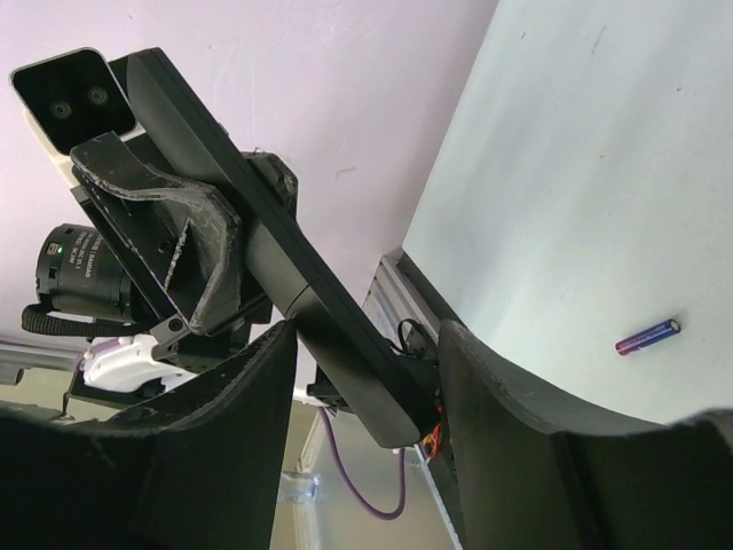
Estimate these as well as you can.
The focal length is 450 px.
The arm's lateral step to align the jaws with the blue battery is 0.197 meters right.
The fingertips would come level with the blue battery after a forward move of 0.077 meters.
